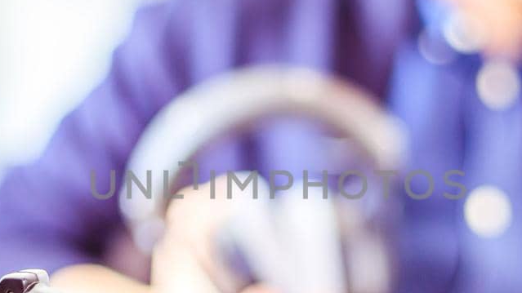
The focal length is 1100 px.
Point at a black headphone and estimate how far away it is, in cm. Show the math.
Position in the image: (269, 222)
Edges: (149, 123), (386, 235)
Size in the image = sqrt((386 - 149)^2 + (235 - 123)^2) = 262 px
Real size ≈ 19.6 cm
Distance from the camera = focal length * real size / size in the image = 1100 * 19.6 / 262 = 82.3 cm
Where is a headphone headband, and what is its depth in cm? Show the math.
Position in the image: (246, 113)
Edges: (128, 162), (371, 97)
Size in the image = sqrt((371 - 128)^2 + (162 - 97)^2) = 252 px
Real size ≈ 18.9 cm
Distance from the camera = focal length * real size / size in the image = 1100 * 18.9 / 252 = 82.5 cm
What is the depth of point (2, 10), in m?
0.828
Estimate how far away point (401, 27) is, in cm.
82.4
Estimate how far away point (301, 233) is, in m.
0.809
